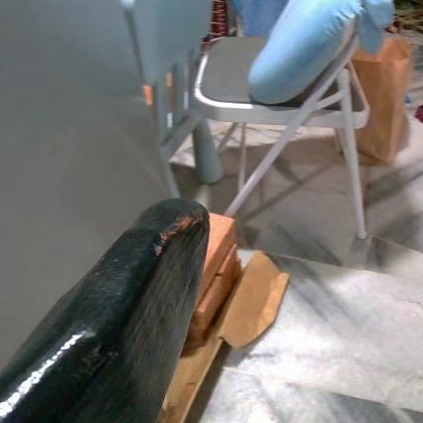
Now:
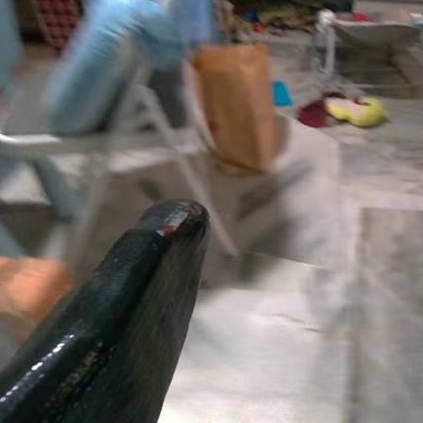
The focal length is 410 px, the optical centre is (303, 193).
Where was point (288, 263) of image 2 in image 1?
[417, 254]
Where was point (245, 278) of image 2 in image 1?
[377, 262]
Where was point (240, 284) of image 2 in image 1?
[372, 266]
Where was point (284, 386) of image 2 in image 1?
[420, 368]
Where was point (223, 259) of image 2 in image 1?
[353, 240]
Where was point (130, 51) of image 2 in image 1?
[350, 33]
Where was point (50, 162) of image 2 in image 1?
[208, 127]
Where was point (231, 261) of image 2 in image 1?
[361, 243]
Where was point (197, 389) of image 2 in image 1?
[339, 356]
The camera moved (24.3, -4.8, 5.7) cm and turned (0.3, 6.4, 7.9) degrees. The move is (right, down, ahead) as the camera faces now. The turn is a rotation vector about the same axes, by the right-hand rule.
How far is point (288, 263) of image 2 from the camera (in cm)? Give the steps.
In image 1: (417, 254)
Lens distortion: small
Without the rotation = (417, 254) rotated by (-0.3, -6.4, -7.9) degrees = (376, 242)
Disparity in x = 376 - 288 = 88 px
Pixels from centre = 376 - 303 = 73 px
Depth = (focal length * move right - pixels from centre * move ahead) / disparity = (410 * 24.3 - 73 * 5.7) / 88 = (9963 - 416.1) / 88 = 9546.9 / 88 = 108.5 cm
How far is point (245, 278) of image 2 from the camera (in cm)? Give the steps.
In image 1: (377, 262)
Lens distortion: small
Without the rotation = (377, 262) rotated by (-0.3, -6.4, -7.9) degrees = (339, 256)
Disparity in x = 339 - 245 = 94 px
Pixels from centre = 339 - 303 = 36 px
Depth = (focal length * move right - pixels from centre * move ahead) / disparity = (410 * 24.3 - 36 * 5.7) / 94 = (9963 - 205.2) / 94 = 9757.8 / 94 = 103.8 cm
